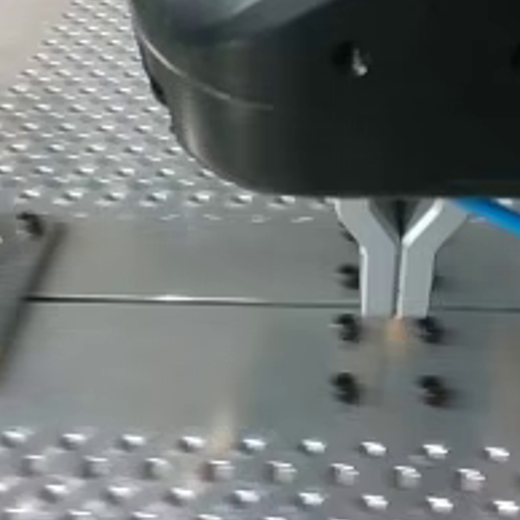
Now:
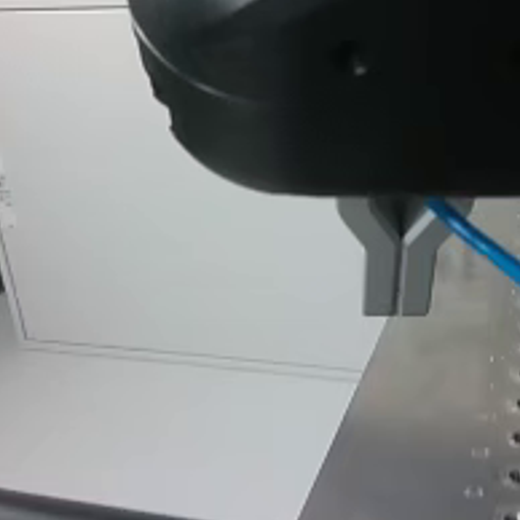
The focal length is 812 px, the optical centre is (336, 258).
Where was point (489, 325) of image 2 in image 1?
[19, 46]
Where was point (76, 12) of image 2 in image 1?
out of view
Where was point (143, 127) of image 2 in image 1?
out of view
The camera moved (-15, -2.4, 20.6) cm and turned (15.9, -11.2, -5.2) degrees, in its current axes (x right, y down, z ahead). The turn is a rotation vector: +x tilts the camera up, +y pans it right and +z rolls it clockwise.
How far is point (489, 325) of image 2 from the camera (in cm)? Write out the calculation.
In image 1: (19, 46)
Lens distortion: small
Corrected for the turn = (19, 46) rotated by (-15.9, 11.2, 5.2) degrees = (208, 263)
Shift in x = 208 - 489 = -281 px
Pixels from centre = 208 - 336 = -128 px
Depth = (focal length * move right - pixels from centre * move ahead) / shift = (812 * (-15) - (-128) * 20.6) / (-281) = (-12180 - (-2636.8)) / (-281) = -9543.2 / (-281) = 34.0 cm
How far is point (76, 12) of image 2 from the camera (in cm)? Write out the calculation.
In image 1: out of view, so can't triangulate
Estimated depth ~ 135.9 cm
